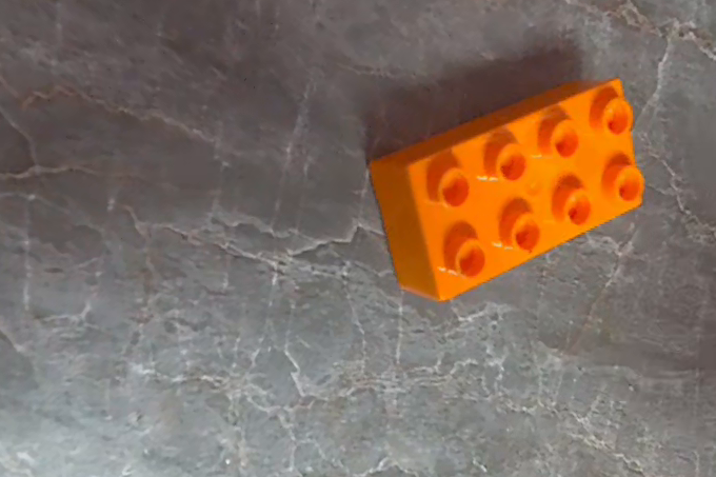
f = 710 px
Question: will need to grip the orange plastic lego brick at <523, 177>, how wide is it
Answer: 3.3 cm

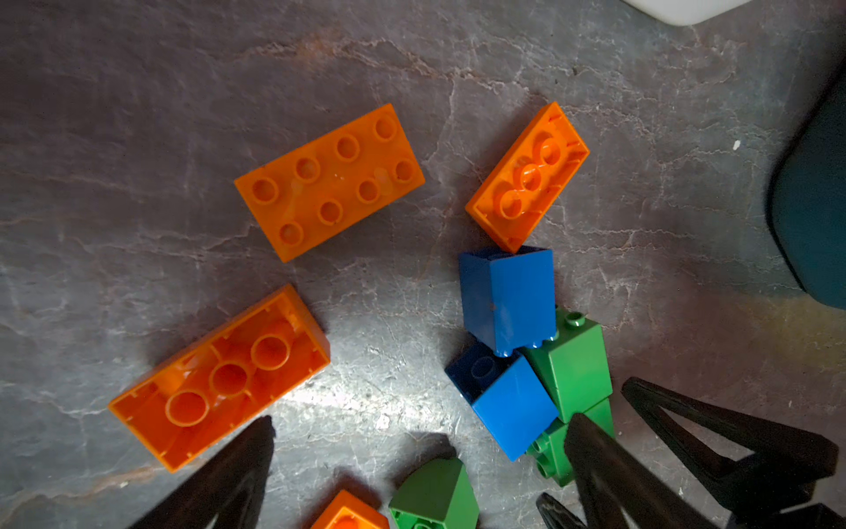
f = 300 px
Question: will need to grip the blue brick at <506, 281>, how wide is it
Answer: 4.2 cm

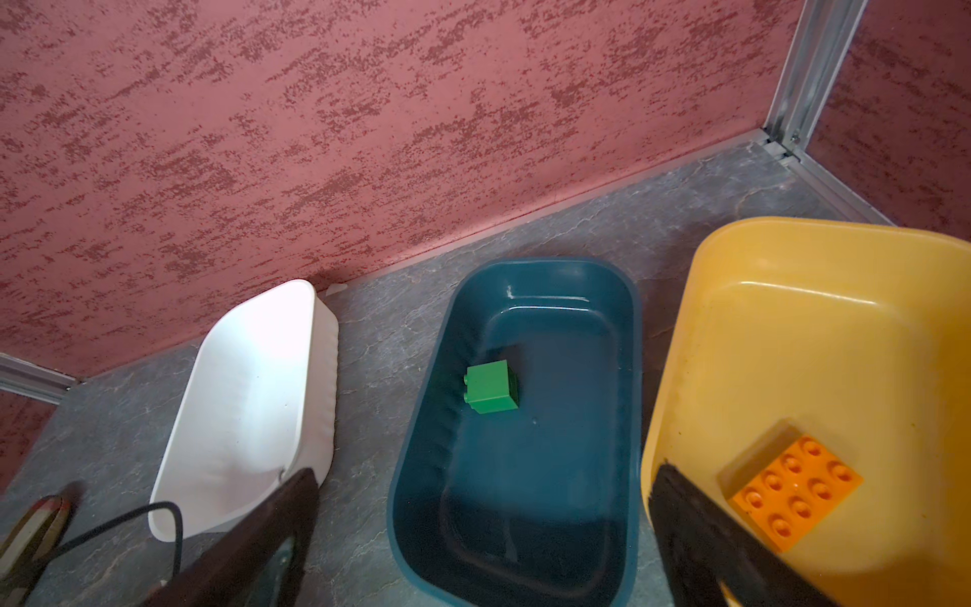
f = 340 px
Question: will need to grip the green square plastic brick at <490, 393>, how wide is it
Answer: 4.5 cm

